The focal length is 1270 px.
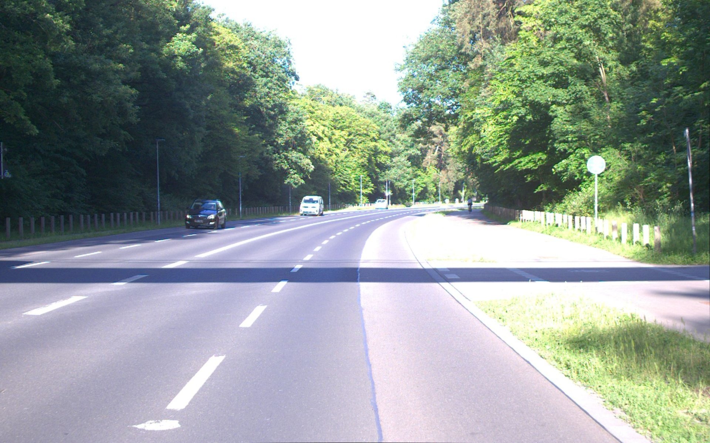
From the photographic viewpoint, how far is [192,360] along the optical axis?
12.2 meters

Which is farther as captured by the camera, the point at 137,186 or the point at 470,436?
the point at 137,186

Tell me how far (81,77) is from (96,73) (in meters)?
2.20

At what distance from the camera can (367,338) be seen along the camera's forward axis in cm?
1429

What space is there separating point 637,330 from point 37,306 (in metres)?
8.49

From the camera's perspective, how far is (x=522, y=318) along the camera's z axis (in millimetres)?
16589

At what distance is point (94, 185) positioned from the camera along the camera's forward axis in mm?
67802

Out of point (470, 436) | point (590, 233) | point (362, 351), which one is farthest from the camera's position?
point (590, 233)

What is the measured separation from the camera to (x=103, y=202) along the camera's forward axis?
75.2 metres

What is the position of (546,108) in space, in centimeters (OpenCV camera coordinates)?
(896, -498, 5858)

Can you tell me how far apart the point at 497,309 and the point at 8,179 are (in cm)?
4317

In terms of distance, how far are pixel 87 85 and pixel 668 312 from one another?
114ft

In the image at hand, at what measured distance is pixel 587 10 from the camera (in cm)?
5879

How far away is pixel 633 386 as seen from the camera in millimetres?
10516

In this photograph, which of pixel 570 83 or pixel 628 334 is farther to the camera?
pixel 570 83

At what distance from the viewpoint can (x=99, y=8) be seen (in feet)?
174

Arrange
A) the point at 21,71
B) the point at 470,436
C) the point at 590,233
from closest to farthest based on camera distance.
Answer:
1. the point at 470,436
2. the point at 590,233
3. the point at 21,71

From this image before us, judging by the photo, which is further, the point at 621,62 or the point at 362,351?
the point at 621,62

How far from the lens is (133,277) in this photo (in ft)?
80.2

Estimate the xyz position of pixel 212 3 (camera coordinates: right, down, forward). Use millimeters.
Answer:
(-8328, -12603, 75148)

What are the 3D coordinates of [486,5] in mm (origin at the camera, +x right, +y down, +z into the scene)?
(7735, -12128, 73111)

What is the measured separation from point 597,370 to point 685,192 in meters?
33.8

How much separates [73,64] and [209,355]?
3838cm
